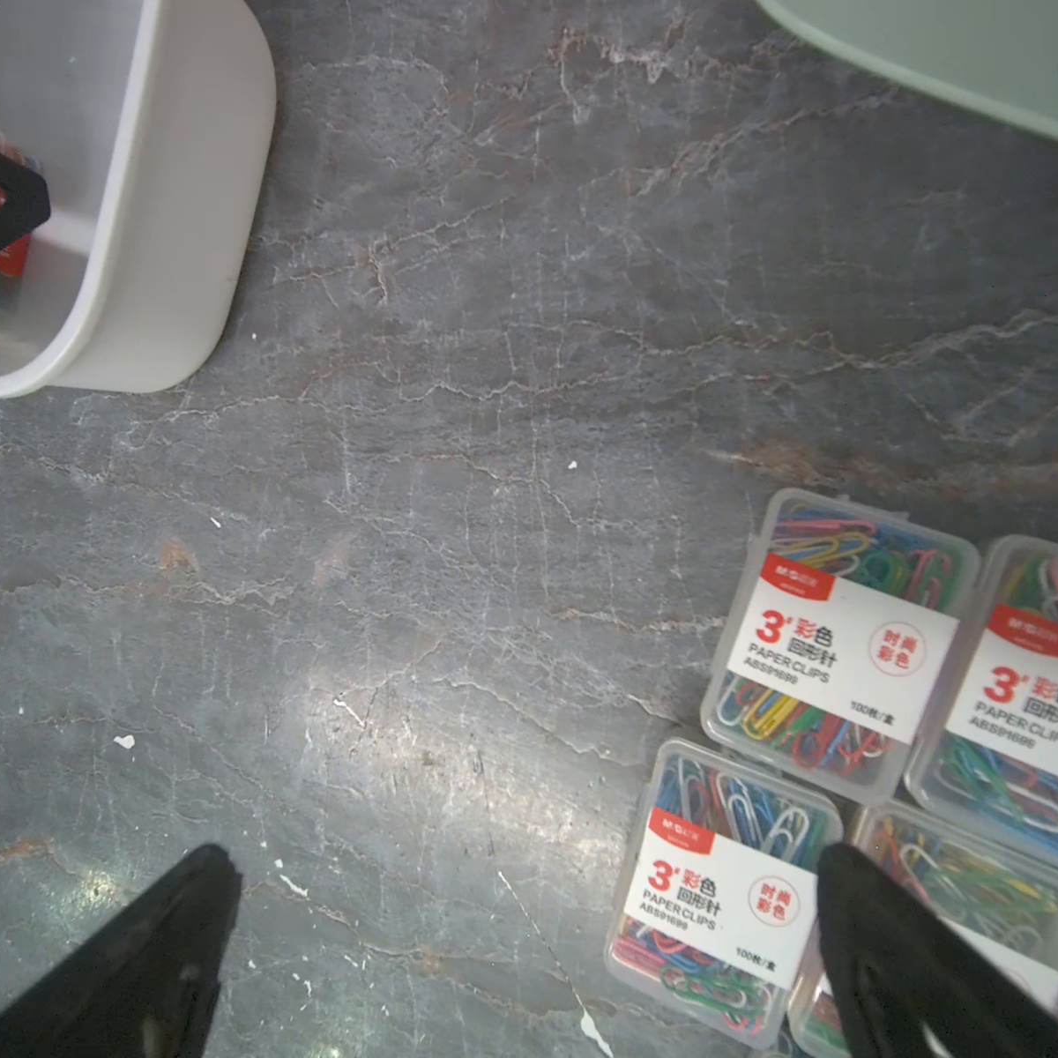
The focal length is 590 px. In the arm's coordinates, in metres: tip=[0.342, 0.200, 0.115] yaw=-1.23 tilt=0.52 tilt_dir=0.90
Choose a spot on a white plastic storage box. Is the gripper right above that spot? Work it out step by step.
White plastic storage box: pixel (135, 104)
Where the gripper would land: (622, 680)
Offset right in the picture ≈ -0.128 m
Offset up in the picture ≈ 0.158 m
Picture right, in the arm's axes = (cos(yaw), sin(yaw)) = (cos(-1.23), sin(-1.23)) = (0.334, -0.942)
Picture up, in the arm's axes = (-sin(yaw), cos(yaw)) = (0.942, 0.334)
Move = offset right × picture right + offset up × picture up = -0.128 × (0.334, -0.942) + 0.158 × (0.942, 0.334) = (0.106, 0.173) m
Target = tip + move = (0.342, 0.200) + (0.106, 0.173) = (0.448, 0.373) m
Distance to move = √(0.106² + 0.173²) = 0.203 m
Lined up (within 0.02 m)? 0.203 ≥ 0.02, so no
